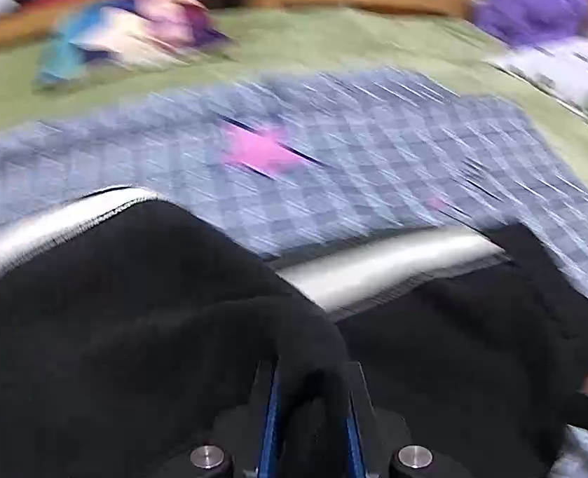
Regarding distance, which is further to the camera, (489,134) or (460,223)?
(489,134)

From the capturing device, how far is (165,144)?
486mm

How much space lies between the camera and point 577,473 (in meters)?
0.217

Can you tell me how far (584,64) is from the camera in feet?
2.768

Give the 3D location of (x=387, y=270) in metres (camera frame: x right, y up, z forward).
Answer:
(0.068, -0.023, 0.310)

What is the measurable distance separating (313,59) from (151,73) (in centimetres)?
31.0

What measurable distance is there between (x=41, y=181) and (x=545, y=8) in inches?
49.66

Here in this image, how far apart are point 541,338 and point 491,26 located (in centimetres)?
123.6

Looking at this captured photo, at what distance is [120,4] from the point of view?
748 millimetres

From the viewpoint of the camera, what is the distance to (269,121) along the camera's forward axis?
20.92 inches

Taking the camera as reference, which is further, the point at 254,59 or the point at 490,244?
the point at 254,59

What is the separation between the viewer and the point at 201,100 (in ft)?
1.968

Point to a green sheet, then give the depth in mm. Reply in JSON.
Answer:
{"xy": [349, 38], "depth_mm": 932}

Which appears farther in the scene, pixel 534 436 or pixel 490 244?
pixel 490 244

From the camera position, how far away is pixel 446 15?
122.8 centimetres

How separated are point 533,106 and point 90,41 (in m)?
0.870

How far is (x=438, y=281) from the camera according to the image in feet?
0.982

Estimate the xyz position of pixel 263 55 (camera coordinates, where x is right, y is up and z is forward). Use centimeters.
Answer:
(-6.1, 36.3, 79.5)
